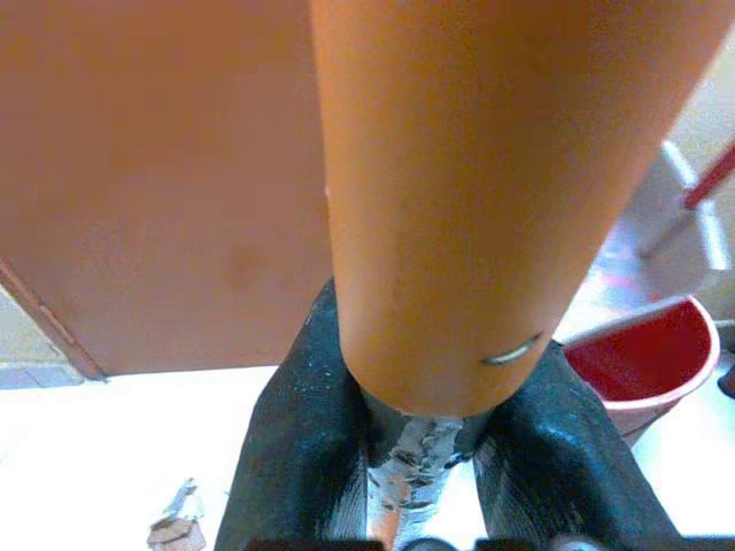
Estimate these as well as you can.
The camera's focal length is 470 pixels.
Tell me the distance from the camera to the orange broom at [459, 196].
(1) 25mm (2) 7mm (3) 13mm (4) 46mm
4
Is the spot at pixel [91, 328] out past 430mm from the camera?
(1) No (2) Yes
2
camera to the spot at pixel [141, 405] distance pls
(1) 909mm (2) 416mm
1
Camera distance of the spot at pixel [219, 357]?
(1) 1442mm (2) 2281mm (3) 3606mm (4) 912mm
4
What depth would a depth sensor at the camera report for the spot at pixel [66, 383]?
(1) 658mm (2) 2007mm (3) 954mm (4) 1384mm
3
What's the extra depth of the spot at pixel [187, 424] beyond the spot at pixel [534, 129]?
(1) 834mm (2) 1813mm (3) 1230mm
1
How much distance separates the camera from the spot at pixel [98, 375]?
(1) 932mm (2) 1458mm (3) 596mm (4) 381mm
1
